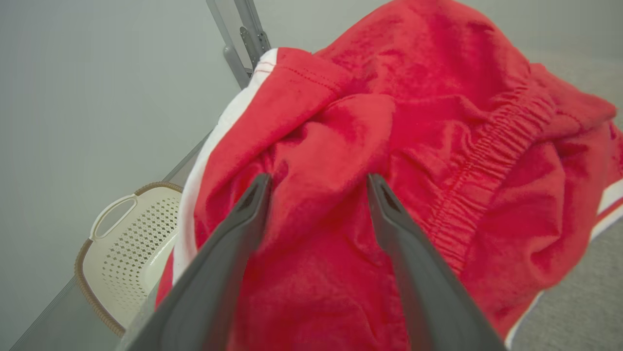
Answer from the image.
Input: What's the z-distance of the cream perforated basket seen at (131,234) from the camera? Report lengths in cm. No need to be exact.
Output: That's 47 cm.
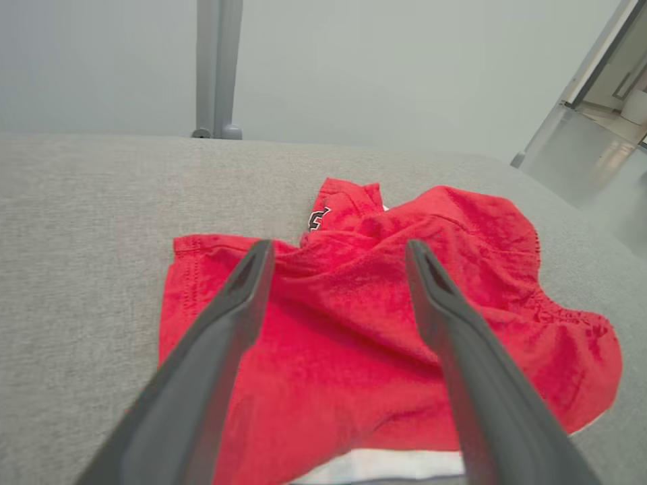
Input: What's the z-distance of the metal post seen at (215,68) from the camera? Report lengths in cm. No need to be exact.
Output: That's 56 cm.
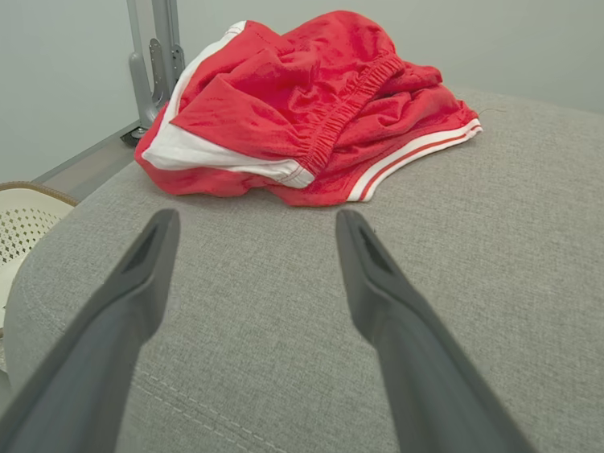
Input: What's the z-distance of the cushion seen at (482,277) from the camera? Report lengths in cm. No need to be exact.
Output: That's 24 cm.
